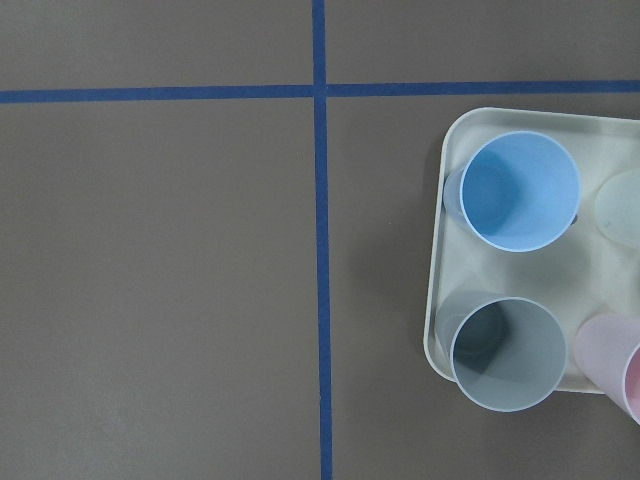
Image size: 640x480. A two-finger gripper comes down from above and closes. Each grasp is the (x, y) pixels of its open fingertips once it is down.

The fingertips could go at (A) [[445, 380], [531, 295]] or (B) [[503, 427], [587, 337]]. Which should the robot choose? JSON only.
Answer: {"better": "A", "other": "slips"}

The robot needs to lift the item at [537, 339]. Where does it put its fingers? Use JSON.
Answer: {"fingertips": [[445, 380], [520, 288]]}

